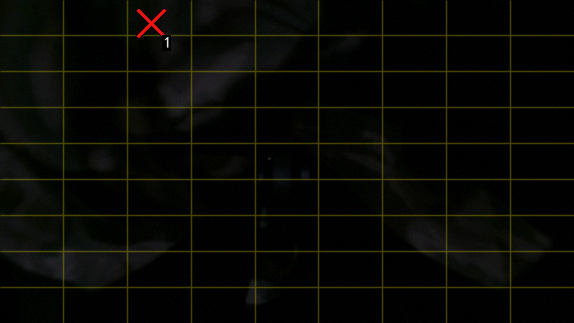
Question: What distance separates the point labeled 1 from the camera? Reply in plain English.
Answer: The picture puts the point labeled 1 at a depth of 10.2 cm.

